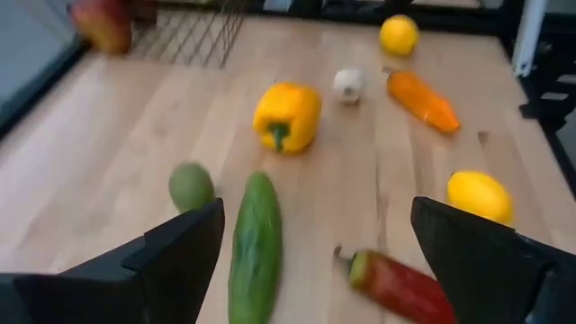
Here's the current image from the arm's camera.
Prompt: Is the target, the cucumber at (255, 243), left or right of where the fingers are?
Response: left

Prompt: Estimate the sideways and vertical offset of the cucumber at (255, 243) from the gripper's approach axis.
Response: 4.2 centimeters to the left / 10.1 centimeters down.

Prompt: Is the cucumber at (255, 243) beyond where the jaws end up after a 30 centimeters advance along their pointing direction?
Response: No.

